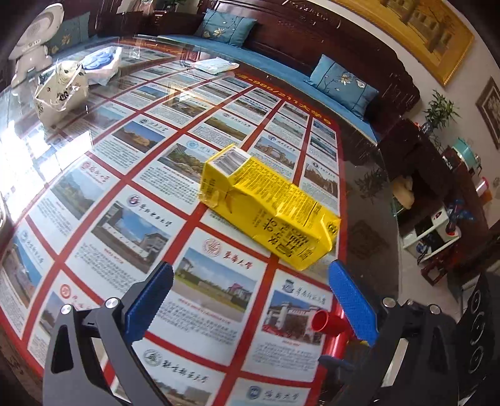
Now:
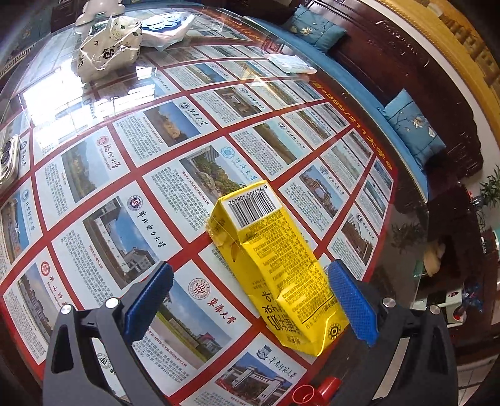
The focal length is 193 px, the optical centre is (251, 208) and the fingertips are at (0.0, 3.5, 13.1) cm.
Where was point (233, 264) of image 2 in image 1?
[231, 216]
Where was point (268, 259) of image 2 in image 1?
[257, 190]
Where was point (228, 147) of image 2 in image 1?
[191, 141]
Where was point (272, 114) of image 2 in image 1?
[214, 109]
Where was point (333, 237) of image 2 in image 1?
[300, 183]
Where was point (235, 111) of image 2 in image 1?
[185, 114]
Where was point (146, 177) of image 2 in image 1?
[135, 179]
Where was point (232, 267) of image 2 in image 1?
[232, 219]
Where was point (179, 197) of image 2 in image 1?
[168, 185]
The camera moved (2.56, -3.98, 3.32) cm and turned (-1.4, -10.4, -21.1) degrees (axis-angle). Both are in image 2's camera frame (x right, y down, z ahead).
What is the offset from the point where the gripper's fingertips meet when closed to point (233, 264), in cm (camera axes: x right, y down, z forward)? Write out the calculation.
Same point in image 1: (231, 216)
Lens distortion: small
With the camera's turn undone = (231, 216) rotated by (1.4, 10.4, 21.1) degrees = (265, 210)
Disparity in y = 210 - 264 = -54 px
Pixels from centre = 210 - 208 = 2 px
Depth = (focal length * move down - pixels from centre * move ahead) / disparity = (193 * (-3.98) - 2 * 3.32) / (-54) = (-768.14 - 6.64) / (-54) = -774.78 / (-54) = 14.3 cm
Right of the camera ~ -1.3 cm
Down from the camera ~ 4.4 cm
Offset = (right, down, depth) - fingertips = (-1.3, 4.4, 14.3) - (0.0, 3.5, 13.1) = (-1.3, 0.9, 1.2) cm
Between the fingers? maybe
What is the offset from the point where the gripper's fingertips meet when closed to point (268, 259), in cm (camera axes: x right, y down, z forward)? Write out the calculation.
Same point in image 1: (257, 190)
Lens distortion: small
With the camera's turn undone = (257, 190) rotated by (1.4, 10.4, 21.1) degrees = (299, 195)
Disparity in y = 195 - 259 = -64 px
Pixels from centre = 195 - 208 = -13 px
Depth = (focal length * move down - pixels from centre * move ahead) / disparity = (193 * (-3.98) - (-13) * 3.32) / (-64) = (-768.14 - (-43.16)) / (-64) = -724.98 / (-64) = 11.3 cm
Right of the camera = (x - centre x) * depth / focal length = (268 - 251) * 11.3 / 193 = 1.0 cm
Down from the camera = (y - centre y) * depth / focal length = (259 - 208) * 11.3 / 193 = 3.0 cm
Offset = (right, down, depth) - fingertips = (1.0, 3.0, 11.3) - (0.0, 3.5, 13.1) = (1.0, -0.5, -1.8) cm
Between the fingers? yes
